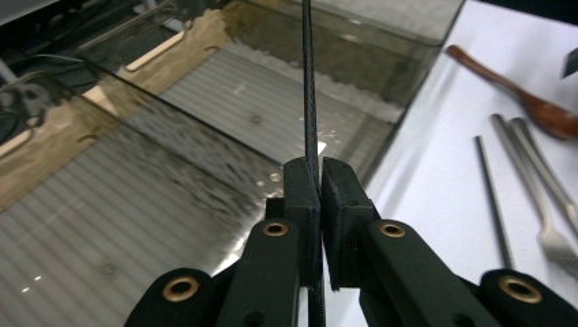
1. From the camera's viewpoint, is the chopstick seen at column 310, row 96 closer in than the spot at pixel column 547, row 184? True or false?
True
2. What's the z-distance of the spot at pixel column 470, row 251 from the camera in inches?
9.0 inches
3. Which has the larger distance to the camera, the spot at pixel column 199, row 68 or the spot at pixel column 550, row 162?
The spot at pixel column 199, row 68
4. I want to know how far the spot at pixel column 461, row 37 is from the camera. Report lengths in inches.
15.5 inches
